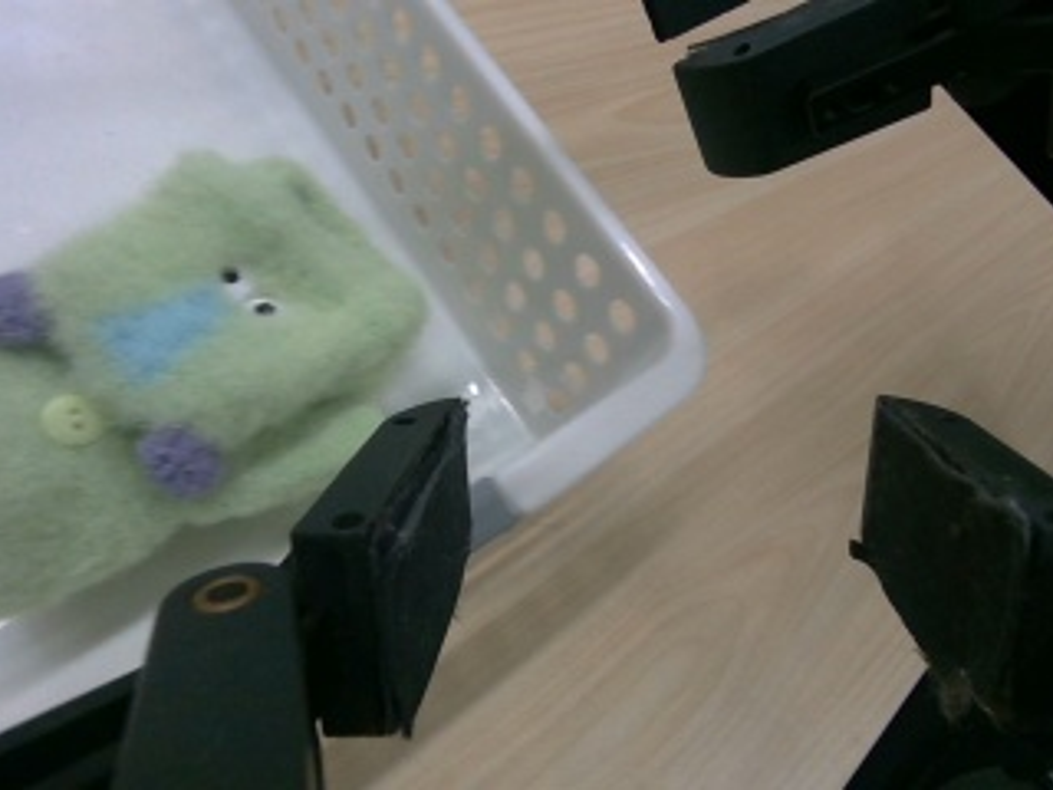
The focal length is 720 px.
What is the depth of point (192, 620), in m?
0.064
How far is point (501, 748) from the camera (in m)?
0.187
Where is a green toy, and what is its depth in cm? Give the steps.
Pixel: (146, 403)
Endpoints: (67, 244), (237, 514)
Size in pixels = √((237 − 67)² + (514 − 244)²) = 319 px
Actual size ≈ 7.0 cm
Distance = focal length × actual size ÷ size in pixels = 720 × 7.0 ÷ 319 = 15.8 cm
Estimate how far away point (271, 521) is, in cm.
18.5
